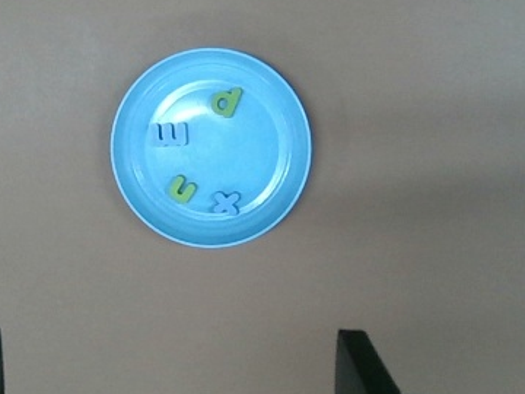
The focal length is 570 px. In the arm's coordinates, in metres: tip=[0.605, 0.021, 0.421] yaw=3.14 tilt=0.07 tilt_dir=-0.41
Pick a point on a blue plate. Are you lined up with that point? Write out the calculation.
Blue plate: at (210, 130)
Going straight down, the gripper lands at: (223, 183)
Offset right in the picture ≈ -0.012 m
Offset up in the picture ≈ 0.055 m
Picture right, in the arm's axes = (cos(yaw), sin(yaw)) = (cos(3.14), sin(3.14)) = (-1.000, 0.002)
Picture up, in the arm's axes = (-sin(yaw), cos(yaw)) = (-0.002, -1.000)
Move = offset right × picture right + offset up × picture up = -0.012 × (-1.000, 0.002) + 0.055 × (-0.002, -1.000) = (0.012, -0.055) m
Target = tip + move = (0.605, 0.021) + (0.012, -0.055) = (0.617, -0.034) m
Length of the move = √(0.012² + (-0.055)²) = 0.056 m
Lined up (within 0.02 m)? 0.056 ≥ 0.02, so no
